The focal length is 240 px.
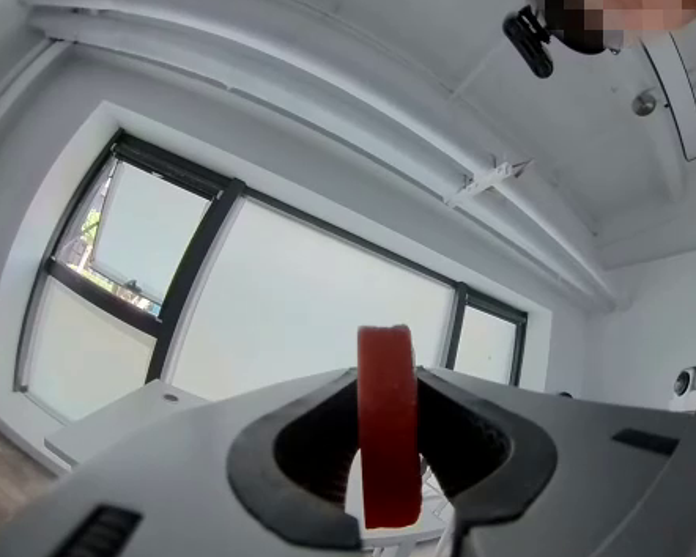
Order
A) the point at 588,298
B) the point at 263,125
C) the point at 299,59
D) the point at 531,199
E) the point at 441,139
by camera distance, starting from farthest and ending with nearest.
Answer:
the point at 588,298
the point at 263,125
the point at 531,199
the point at 441,139
the point at 299,59

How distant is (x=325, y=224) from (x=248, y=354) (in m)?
0.834

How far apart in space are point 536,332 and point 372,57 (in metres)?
2.548

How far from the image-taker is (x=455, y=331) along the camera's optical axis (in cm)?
155.3

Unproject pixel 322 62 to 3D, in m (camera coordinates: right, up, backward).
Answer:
(-0.115, 0.723, -0.622)

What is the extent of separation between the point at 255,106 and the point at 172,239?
0.858 m

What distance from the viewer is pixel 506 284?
1.429m

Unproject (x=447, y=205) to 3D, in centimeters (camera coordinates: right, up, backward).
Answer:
(51.5, 37.9, -112.3)

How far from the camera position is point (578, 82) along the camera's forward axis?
0.838 meters

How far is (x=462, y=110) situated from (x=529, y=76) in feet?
1.888

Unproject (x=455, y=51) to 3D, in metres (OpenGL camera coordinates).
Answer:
(0.691, 1.565, -1.095)

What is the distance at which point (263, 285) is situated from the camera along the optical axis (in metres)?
1.299

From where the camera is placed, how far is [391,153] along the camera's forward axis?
0.936 metres

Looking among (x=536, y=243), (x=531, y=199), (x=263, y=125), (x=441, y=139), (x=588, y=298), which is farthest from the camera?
(x=588, y=298)

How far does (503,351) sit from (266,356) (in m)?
1.811

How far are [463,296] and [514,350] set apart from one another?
83.3 cm

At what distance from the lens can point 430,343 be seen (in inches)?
62.42

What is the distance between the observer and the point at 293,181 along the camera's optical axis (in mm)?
1057

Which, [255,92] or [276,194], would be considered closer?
[255,92]

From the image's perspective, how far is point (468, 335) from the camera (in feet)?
5.370

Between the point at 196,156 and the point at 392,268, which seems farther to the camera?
the point at 392,268

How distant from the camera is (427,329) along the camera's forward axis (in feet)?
5.215

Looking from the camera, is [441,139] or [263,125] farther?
[263,125]
